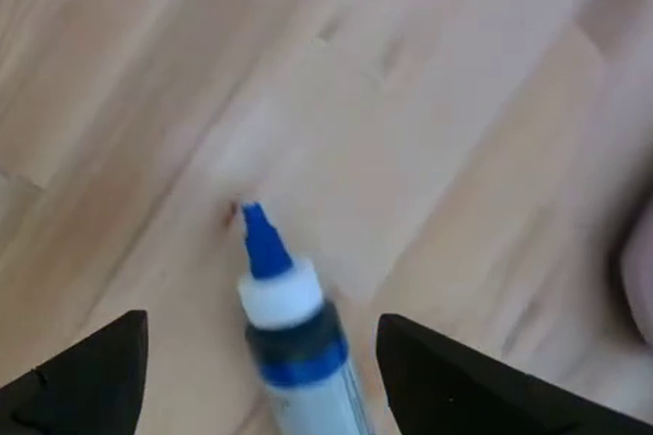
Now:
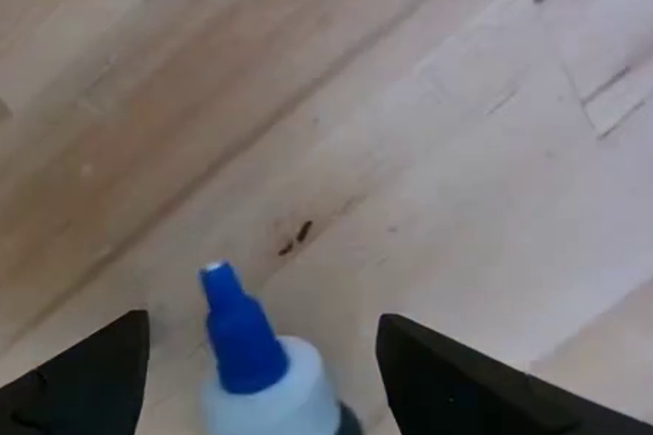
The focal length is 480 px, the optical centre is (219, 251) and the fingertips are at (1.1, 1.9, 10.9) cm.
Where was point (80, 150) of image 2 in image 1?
[90, 196]
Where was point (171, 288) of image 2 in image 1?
[165, 261]
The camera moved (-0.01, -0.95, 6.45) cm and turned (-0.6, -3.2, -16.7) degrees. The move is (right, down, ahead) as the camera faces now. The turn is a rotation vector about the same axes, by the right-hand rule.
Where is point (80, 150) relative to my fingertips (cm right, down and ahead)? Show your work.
Match in image 1: (90, 196)
Lens distortion: small
Corrected for the turn = (90, 196) rotated by (0.6, 3.2, 16.7) degrees = (139, 161)
Disparity in x = 139 - 80 = 59 px
Pixels from centre = 139 - 219 = -80 px
Depth = (focal length × move right - pixels from centre × move ahead) / disparity = (480 × (-0.01) - (-80) × 6.45) / 59 = (-4.8 - (-516)) / 59 = 511.2 / 59 = 8.7 cm
Right of the camera = (x - centre x) × depth / focal length = (80 - 219) × 8.7 / 480 = -2.5 cm
Down from the camera = (y - centre y) × depth / focal length = (150 - 251) × 8.7 / 480 = -1.8 cm
Offset = (right, down, depth) - fingertips = (-2.5, -1.8, 8.7) - (1.1, 1.9, 10.9) = (-3.6, -3.7, -2.2) cm
Between the fingers? no
